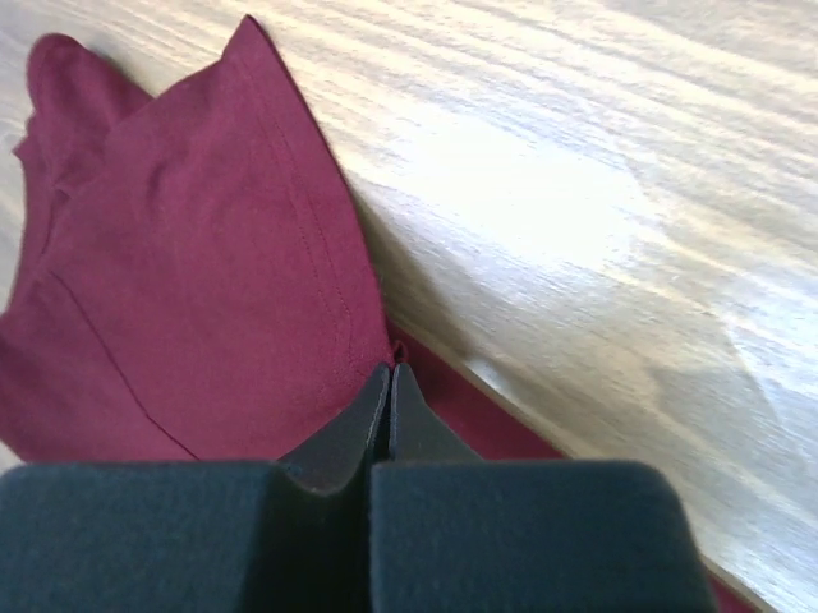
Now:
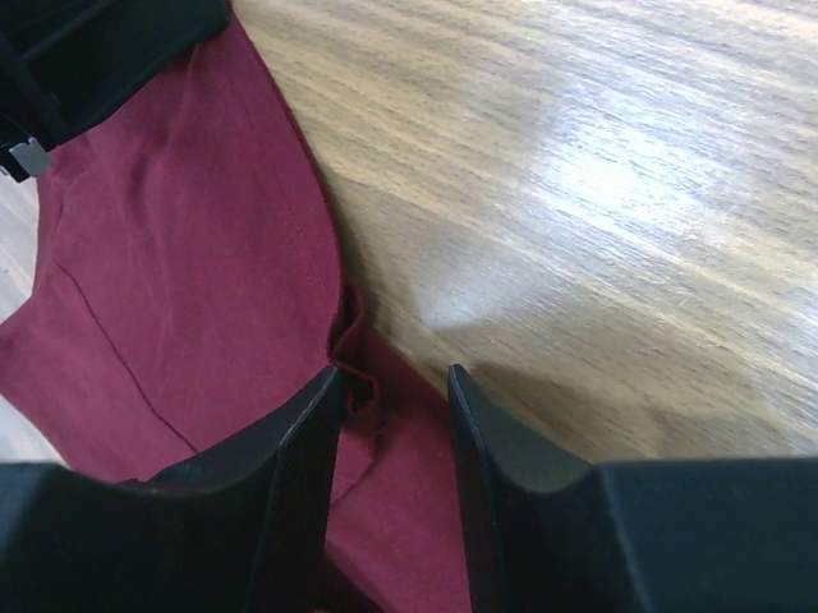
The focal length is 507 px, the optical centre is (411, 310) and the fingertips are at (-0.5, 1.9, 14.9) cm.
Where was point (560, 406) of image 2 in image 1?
[571, 373]
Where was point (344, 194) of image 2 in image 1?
[370, 196]
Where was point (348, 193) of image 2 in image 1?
[373, 195]
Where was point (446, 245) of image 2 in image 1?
[468, 239]
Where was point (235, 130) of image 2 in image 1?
[270, 151]
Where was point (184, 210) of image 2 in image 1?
[207, 217]
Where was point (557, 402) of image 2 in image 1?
[569, 370]
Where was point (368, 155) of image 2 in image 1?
[395, 162]
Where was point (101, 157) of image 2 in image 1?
[114, 165]
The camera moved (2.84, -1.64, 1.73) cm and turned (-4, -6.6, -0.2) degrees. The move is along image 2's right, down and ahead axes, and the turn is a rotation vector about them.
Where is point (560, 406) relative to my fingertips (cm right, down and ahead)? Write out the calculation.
Same point in image 1: (571, 373)
Lens distortion: small
Corrected for the turn = (571, 373) rotated by (4, 6.6, 0.2) degrees = (637, 340)
Parallax in x = 637 - 560 = 77 px
Pixels from centre = 637 - 411 = 226 px
Depth = (focal length · move right - pixels from centre · move ahead) / parallax = (507 · 2.84 - 226 · 1.73) / 77 = (1439.88 - 390.98) / 77 = 1048.9 / 77 = 13.6 cm
Right of the camera = (x - centre x) · depth / focal length = (560 - 411) · 13.6 / 507 = 4.0 cm
Down from the camera = (y - centre y) · depth / focal length = (406 - 310) · 13.6 / 507 = 2.6 cm
Offset = (right, down, depth) - fingertips = (4.0, 2.6, 13.6) - (-0.5, 1.9, 14.9) = (4.5, 0.7, -1.3) cm
If I closed now, would that point be between the fingertips? maybe
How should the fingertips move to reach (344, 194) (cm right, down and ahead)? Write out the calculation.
Same point in image 1: (370, 196)
Lens distortion: small
Corrected for the turn = (370, 196) rotated by (4, 6.6, 0.2) degrees = (429, 158)
Parallax in x = 429 - 344 = 85 px
Pixels from centre = 429 - 411 = 18 px
Depth = (focal length · move right - pixels from centre · move ahead) / parallax = (507 · 2.84 - 18 · 1.73) / 85 = (1439.88 - 31.14) / 85 = 1408.74 / 85 = 16.6 cm
Right of the camera = (x - centre x) · depth / focal length = (344 - 411) · 16.6 / 507 = -2.2 cm
Down from the camera = (y - centre y) · depth / focal length = (194 - 310) · 16.6 / 507 = -3.8 cm
Offset = (right, down, depth) - fingertips = (-2.2, -3.8, 16.6) - (-0.5, 1.9, 14.9) = (-1.7, -5.7, 1.7) cm
If I closed now, would that point be between the fingertips? no
